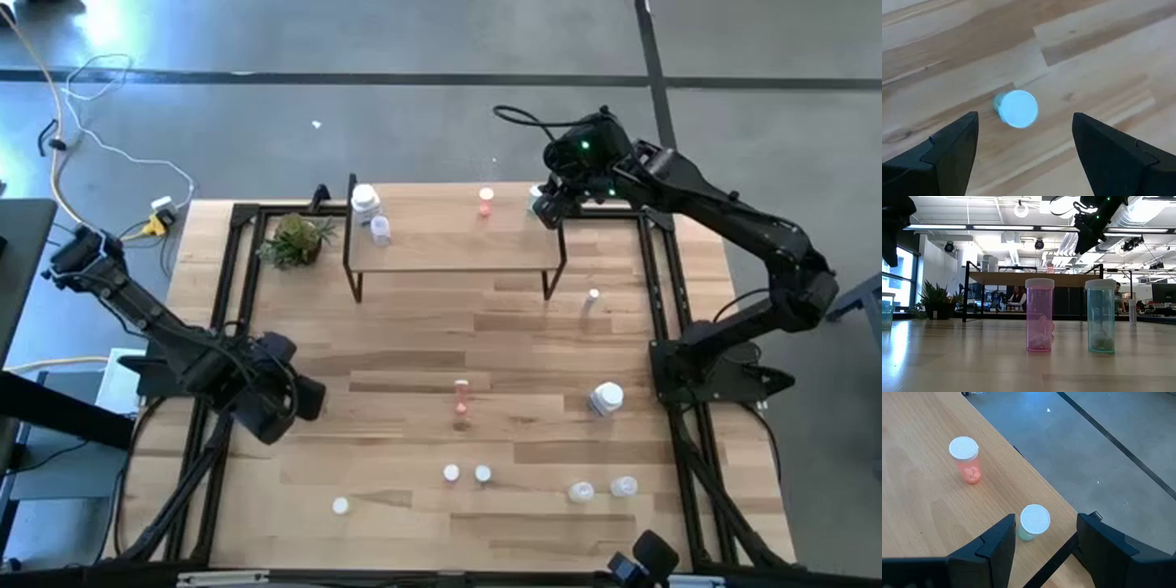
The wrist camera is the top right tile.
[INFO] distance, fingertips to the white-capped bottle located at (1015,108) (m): 0.041
